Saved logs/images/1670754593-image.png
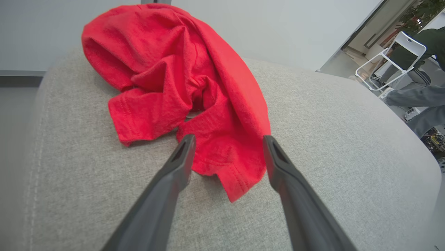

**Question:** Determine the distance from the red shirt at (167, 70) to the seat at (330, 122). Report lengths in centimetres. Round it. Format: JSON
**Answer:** {"answer_cm": 35}

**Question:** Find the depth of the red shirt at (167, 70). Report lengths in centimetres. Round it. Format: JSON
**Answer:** {"answer_cm": 16}

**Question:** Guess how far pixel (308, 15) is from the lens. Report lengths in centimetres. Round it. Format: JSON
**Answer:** {"answer_cm": 71}

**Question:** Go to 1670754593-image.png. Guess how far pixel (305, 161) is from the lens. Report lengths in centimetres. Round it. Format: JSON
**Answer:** {"answer_cm": 25}

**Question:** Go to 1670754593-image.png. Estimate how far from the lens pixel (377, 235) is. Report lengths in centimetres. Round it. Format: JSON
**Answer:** {"answer_cm": 22}

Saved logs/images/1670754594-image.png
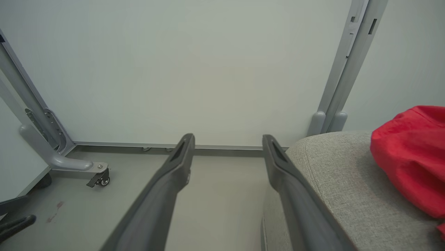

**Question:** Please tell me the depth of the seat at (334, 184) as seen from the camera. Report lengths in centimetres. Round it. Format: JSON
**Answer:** {"answer_cm": 22}

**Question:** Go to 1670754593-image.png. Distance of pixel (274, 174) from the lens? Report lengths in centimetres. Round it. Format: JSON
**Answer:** {"answer_cm": 8}

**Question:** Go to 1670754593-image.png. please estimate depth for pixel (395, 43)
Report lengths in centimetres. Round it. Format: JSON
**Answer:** {"answer_cm": 214}

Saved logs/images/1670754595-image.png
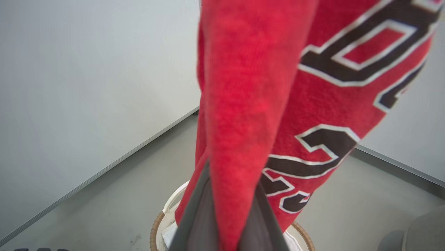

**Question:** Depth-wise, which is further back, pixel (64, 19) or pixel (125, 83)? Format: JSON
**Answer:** {"answer": "pixel (125, 83)"}

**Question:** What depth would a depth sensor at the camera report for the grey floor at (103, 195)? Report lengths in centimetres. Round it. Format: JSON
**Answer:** {"answer_cm": 55}

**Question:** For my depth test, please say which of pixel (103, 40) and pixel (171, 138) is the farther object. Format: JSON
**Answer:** {"answer": "pixel (171, 138)"}

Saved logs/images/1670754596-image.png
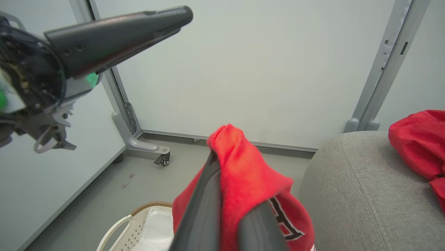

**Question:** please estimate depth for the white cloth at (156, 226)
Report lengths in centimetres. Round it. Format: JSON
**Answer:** {"answer_cm": 46}

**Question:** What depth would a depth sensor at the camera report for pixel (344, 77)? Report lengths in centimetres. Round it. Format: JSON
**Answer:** {"answer_cm": 55}

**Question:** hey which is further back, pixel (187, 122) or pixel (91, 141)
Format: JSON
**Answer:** {"answer": "pixel (187, 122)"}

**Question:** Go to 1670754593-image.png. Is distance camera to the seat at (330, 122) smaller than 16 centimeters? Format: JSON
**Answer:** {"answer": false}

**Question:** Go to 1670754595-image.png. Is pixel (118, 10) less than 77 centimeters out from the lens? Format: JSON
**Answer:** {"answer": true}

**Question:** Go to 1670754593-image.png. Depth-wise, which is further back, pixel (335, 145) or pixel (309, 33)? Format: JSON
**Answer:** {"answer": "pixel (309, 33)"}

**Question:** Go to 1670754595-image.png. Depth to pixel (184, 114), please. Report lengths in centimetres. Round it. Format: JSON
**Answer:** {"answer_cm": 73}

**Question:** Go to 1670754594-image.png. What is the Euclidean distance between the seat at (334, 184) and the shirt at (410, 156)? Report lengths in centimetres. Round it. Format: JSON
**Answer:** {"answer_cm": 9}

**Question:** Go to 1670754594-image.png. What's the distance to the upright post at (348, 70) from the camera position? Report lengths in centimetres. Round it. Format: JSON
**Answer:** {"answer_cm": 47}

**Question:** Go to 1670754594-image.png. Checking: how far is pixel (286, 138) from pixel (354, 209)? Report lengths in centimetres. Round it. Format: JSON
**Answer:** {"answer_cm": 45}

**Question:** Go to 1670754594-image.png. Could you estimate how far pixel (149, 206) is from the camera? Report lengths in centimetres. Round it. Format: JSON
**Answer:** {"answer_cm": 6}

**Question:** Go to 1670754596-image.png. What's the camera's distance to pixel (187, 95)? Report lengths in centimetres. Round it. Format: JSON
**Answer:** {"answer_cm": 72}

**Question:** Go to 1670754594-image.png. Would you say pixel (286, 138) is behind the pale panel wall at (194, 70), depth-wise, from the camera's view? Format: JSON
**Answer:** {"answer": true}

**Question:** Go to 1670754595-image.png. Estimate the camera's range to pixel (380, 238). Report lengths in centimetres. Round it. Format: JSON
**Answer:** {"answer_cm": 44}

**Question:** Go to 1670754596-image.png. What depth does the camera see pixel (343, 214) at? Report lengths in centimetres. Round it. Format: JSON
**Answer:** {"answer_cm": 27}

